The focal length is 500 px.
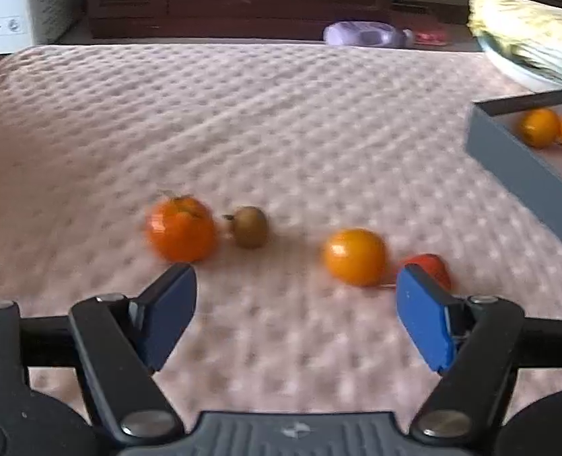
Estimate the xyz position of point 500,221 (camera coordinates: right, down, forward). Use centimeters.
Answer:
(14.9, -0.1, 31.9)

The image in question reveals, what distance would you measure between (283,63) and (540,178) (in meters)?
0.29

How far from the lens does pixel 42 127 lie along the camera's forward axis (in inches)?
15.51

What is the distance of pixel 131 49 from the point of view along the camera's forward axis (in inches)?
20.88

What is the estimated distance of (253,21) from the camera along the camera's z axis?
170.3 cm

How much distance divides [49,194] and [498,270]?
0.30 meters

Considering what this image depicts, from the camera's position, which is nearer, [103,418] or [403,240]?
[103,418]

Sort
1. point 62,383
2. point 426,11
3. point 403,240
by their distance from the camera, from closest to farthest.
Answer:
point 62,383 < point 403,240 < point 426,11

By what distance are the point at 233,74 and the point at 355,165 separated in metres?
0.18

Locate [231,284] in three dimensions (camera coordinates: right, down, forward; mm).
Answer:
(-27, 32, 276)

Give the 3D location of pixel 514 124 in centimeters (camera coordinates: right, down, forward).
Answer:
(19.6, -8.3, 38.2)

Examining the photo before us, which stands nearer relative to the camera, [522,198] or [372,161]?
[522,198]

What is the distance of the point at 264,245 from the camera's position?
0.30 meters

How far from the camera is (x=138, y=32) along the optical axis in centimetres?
174.9

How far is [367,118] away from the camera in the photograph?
1.375ft

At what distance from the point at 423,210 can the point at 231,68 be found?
0.856ft

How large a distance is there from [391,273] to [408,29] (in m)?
1.68

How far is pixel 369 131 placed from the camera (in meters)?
0.40

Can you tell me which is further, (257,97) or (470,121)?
(257,97)

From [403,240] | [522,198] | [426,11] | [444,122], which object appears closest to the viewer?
[403,240]

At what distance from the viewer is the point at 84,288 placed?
0.875 ft

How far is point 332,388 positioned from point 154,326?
141 mm

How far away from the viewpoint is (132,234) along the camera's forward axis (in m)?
0.30
